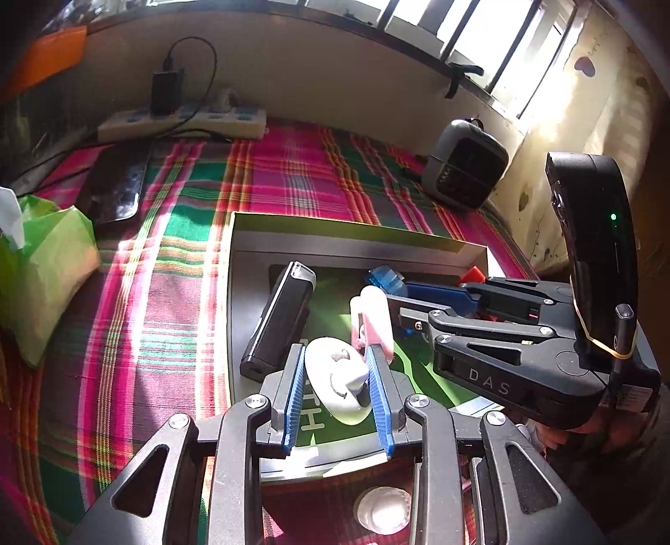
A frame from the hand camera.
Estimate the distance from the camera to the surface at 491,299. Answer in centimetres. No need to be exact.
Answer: 15
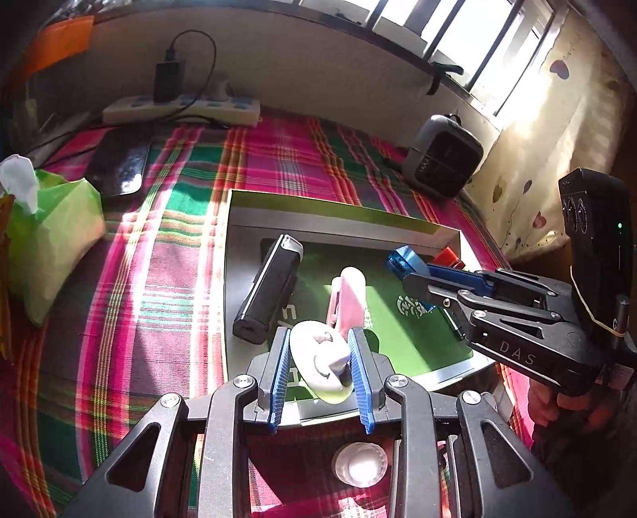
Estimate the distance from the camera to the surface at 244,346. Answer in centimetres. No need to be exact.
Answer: 13
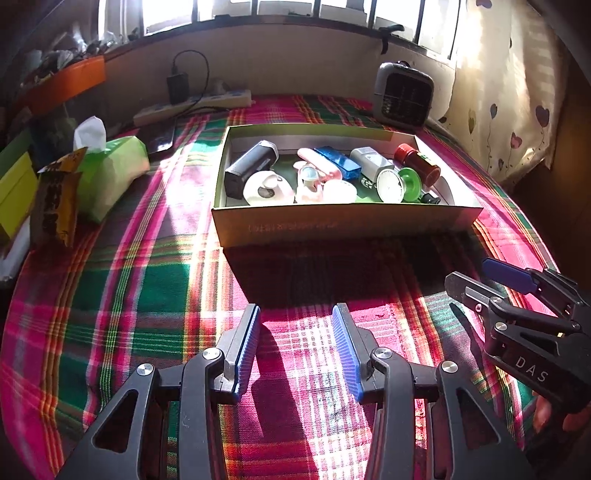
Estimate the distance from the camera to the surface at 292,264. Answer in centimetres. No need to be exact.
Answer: 15
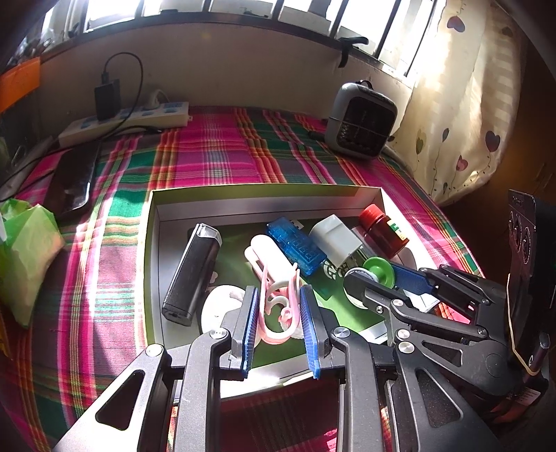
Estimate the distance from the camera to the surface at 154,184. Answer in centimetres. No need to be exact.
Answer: 20
